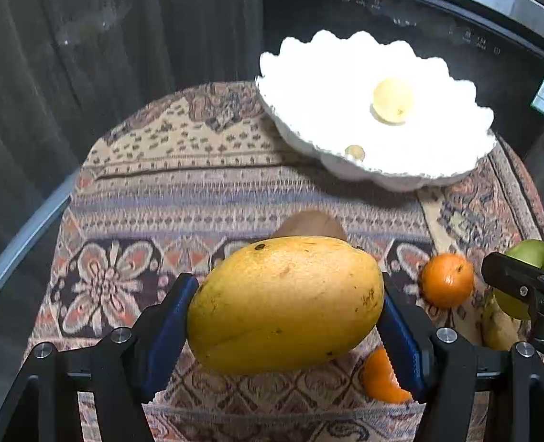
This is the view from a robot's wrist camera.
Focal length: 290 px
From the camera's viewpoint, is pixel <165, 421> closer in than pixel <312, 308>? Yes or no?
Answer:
no
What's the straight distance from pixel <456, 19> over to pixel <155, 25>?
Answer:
0.477 m
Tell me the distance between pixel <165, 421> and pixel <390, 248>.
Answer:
0.239 m
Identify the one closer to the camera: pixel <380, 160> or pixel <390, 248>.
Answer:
pixel <390, 248>
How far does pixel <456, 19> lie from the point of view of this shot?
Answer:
0.310 m
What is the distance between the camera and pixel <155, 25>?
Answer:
0.357 m
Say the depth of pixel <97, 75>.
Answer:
0.323 m
